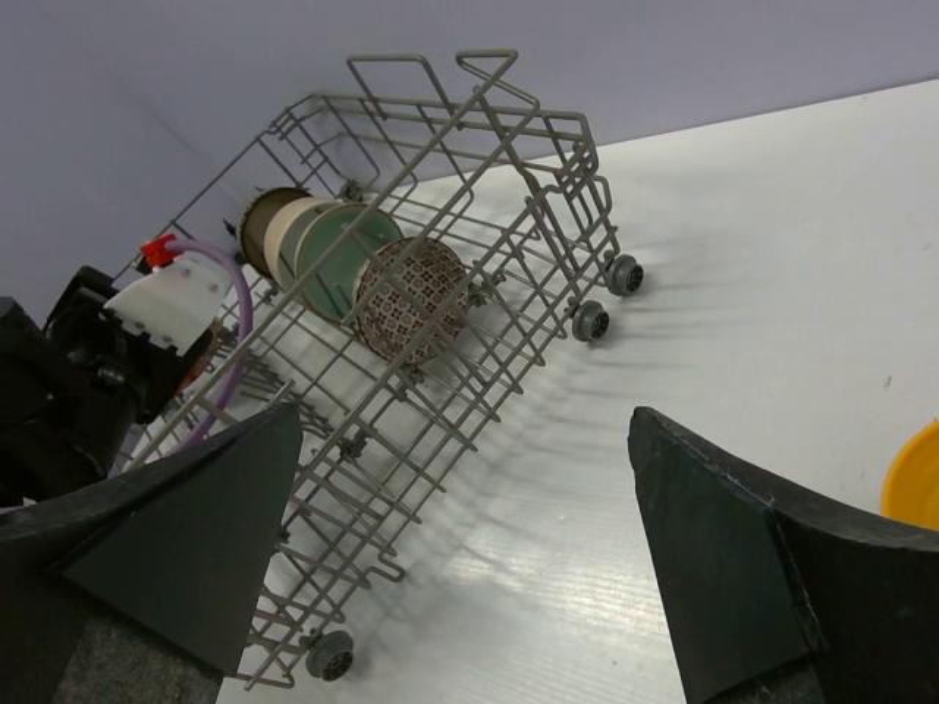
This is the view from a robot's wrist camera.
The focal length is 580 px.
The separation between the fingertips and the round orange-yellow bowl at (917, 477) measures 25.5 centimeters.
